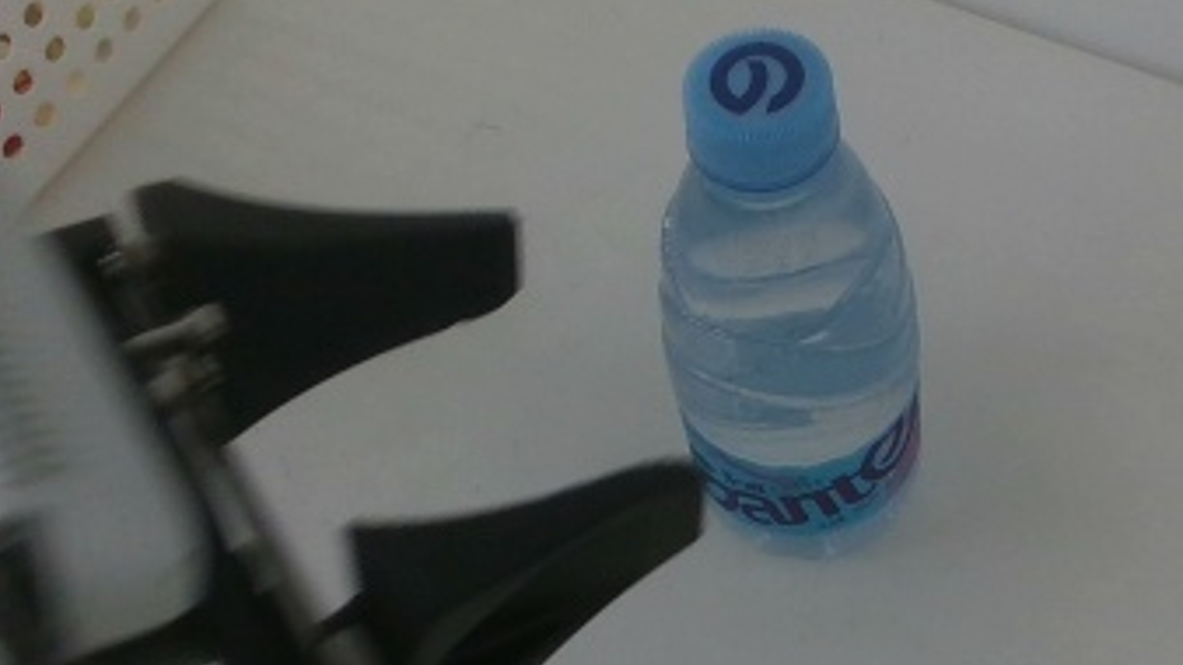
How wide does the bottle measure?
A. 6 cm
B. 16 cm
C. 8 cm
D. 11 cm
A. 6 cm
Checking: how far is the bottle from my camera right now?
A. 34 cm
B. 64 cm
A. 34 cm
